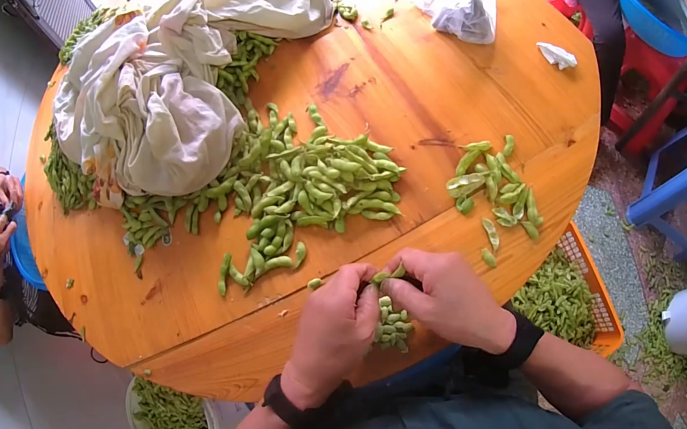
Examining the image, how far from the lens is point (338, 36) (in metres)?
0.531

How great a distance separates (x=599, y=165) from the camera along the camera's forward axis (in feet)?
3.803

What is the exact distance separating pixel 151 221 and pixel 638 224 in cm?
156.7

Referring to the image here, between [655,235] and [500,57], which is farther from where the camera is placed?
[655,235]

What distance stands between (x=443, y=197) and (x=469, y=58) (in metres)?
0.236

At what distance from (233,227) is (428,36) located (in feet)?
1.360

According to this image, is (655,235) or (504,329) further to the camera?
(655,235)

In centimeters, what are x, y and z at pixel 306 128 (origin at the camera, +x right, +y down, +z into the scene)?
(-5.3, -11.9, 48.1)

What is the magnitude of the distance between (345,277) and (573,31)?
57.4 cm

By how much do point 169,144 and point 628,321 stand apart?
1492 millimetres

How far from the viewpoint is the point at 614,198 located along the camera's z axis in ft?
3.615

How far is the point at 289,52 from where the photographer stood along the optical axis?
53.6 centimetres

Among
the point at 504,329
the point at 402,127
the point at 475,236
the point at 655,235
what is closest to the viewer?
the point at 504,329

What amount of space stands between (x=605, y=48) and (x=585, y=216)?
61.9cm

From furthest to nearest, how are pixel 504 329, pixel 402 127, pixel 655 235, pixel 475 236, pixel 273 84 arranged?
pixel 655 235
pixel 273 84
pixel 402 127
pixel 475 236
pixel 504 329

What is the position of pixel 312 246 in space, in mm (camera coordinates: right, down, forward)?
(-37, 39, 425)

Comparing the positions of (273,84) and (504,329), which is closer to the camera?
(504,329)

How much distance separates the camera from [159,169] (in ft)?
1.327

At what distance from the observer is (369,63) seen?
50.1 centimetres

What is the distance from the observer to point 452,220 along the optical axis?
0.407 metres

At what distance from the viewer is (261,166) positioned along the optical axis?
0.469 meters

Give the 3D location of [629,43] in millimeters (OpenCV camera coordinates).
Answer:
(981, -557, 803)

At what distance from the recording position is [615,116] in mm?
1106
